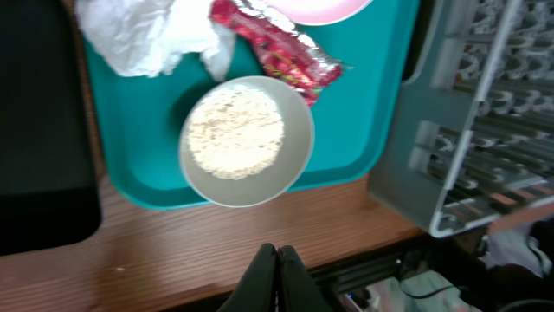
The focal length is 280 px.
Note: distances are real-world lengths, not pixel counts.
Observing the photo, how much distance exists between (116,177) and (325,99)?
0.709 ft

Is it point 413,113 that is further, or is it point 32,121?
point 413,113

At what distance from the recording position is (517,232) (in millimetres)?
653

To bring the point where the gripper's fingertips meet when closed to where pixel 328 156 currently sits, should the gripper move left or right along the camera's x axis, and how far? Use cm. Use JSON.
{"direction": "right", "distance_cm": 6.2}

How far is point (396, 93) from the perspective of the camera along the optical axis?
0.326m

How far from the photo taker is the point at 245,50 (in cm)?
25.1

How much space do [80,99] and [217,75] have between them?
0.348ft

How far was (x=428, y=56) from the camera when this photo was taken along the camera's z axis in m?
0.295

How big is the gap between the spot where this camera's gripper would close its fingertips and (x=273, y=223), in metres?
0.258

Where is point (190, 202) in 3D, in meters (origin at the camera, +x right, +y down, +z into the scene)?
(-0.086, 0.044, 0.273)

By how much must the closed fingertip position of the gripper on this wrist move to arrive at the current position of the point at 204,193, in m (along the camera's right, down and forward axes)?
(-0.062, -0.002, 0.147)

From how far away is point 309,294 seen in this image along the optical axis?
61mm

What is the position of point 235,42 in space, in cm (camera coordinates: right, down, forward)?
(-3.7, -10.0, 24.5)

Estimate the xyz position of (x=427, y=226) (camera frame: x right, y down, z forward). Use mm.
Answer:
(170, 79, 319)

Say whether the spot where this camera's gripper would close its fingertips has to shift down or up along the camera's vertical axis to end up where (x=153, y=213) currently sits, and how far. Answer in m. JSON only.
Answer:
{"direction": "down", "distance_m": 0.022}

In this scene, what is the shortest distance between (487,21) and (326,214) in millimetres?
268

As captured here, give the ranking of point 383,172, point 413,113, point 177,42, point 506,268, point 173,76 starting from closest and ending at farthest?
point 177,42 < point 173,76 < point 413,113 < point 383,172 < point 506,268

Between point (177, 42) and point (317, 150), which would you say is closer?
point (177, 42)

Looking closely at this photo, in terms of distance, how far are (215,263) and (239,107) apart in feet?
0.635

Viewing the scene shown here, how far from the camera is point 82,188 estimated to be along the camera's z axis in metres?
0.241

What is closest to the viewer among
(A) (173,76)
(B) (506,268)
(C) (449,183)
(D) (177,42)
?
(D) (177,42)

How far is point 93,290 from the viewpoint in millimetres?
286

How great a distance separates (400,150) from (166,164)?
0.264 metres

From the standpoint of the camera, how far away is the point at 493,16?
24.4cm

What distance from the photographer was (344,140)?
0.341 m

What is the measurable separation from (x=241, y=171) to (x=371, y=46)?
0.637ft

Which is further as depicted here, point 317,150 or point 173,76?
point 317,150
